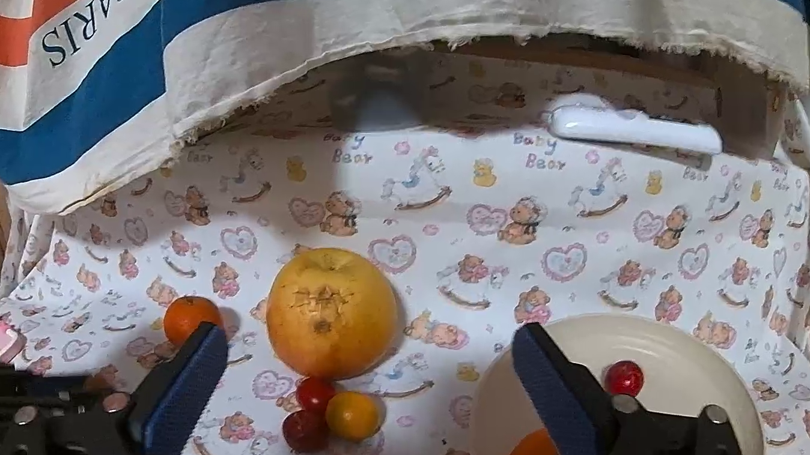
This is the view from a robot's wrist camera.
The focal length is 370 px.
How far does the grapefruit at (331, 313) sit from the white remote at (636, 128)?
=> 23.2 centimeters
What's the grapefruit at (331, 313)'s width?
=> 8.5 centimeters
